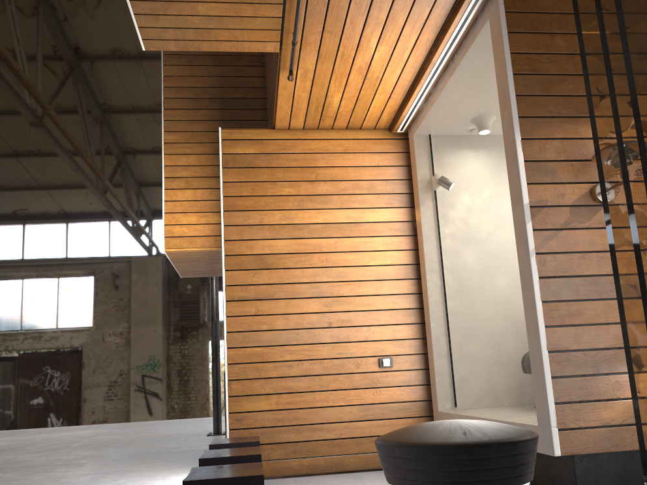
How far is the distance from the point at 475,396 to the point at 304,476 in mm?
1578

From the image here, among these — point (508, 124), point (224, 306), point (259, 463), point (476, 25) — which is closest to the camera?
point (259, 463)

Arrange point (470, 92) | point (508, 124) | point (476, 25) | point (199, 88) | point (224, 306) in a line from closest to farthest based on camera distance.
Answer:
point (508, 124) < point (476, 25) < point (470, 92) < point (224, 306) < point (199, 88)

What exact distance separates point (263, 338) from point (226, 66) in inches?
136

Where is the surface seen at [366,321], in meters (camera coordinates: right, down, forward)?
(0.38, 0.69, 5.04)

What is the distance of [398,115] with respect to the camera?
519 cm

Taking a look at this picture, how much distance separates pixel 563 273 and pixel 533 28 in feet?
4.87

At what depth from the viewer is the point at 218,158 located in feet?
21.2

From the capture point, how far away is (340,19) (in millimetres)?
3821

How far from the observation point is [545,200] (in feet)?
10.7

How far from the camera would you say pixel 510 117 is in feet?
11.1

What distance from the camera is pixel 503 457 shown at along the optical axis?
0.84 m

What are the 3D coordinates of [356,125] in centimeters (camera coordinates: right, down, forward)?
(30, -107, 539)

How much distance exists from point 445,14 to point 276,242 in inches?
90.3

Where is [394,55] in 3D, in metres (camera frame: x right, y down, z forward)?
(0.51, -1.36, 4.28)

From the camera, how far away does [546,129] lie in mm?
3355

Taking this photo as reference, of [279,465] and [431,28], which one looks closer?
[431,28]

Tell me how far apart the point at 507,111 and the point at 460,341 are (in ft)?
7.21

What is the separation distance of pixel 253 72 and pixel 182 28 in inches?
118

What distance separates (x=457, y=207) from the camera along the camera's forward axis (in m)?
5.20

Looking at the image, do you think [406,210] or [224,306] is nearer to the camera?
[224,306]

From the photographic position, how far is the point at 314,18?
12.5ft

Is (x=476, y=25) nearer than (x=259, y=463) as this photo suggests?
No
